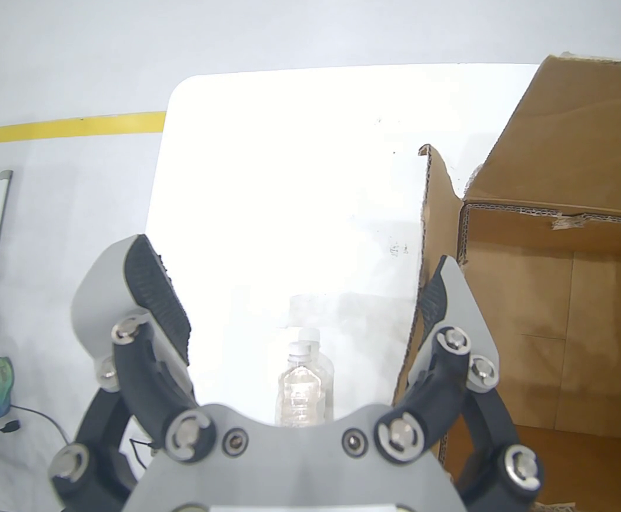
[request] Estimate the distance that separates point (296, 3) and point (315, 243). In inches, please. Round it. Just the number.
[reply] 51
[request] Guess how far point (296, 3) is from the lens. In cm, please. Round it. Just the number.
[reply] 113
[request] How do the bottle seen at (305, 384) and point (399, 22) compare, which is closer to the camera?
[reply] bottle seen at (305, 384)
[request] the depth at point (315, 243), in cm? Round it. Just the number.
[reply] 41
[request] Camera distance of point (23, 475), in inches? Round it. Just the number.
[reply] 45
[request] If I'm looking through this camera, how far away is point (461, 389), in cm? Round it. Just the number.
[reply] 8
